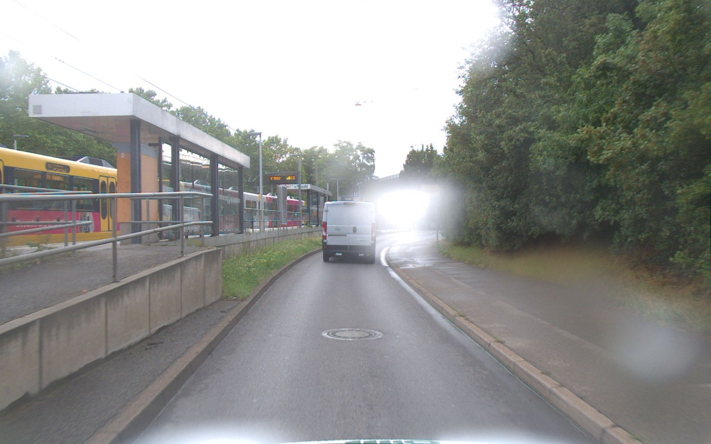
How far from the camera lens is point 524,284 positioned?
41.9 ft

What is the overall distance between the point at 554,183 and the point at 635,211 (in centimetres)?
388

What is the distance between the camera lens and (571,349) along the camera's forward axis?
6.56 metres

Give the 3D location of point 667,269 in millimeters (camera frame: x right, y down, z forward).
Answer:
(6205, 997, 12127)

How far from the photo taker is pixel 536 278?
1322 cm

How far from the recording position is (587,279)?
40.6 ft

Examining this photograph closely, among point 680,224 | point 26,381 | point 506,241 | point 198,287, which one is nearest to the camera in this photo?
point 26,381

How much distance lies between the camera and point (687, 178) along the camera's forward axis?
10417 millimetres

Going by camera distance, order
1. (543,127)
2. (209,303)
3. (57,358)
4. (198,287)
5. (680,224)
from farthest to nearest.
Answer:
(543,127) > (680,224) > (209,303) > (198,287) > (57,358)

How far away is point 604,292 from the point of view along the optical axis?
10.1 meters

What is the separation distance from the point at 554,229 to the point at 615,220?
138 inches

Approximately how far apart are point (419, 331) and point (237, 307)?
10.2 feet

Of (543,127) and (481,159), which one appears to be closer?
(543,127)

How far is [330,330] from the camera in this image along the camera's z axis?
8.40 meters

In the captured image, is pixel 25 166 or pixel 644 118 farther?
pixel 25 166

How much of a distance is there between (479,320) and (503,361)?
1.83m

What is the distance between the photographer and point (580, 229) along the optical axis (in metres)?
15.6

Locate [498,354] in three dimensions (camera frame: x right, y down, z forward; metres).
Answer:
(1.57, 1.49, 6.88)

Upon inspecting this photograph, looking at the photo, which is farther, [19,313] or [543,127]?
[543,127]

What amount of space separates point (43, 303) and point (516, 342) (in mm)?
4988

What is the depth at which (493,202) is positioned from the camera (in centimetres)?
1893

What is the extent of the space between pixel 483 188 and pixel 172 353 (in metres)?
15.9

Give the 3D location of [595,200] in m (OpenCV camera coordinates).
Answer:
(5.44, -0.40, 13.90)
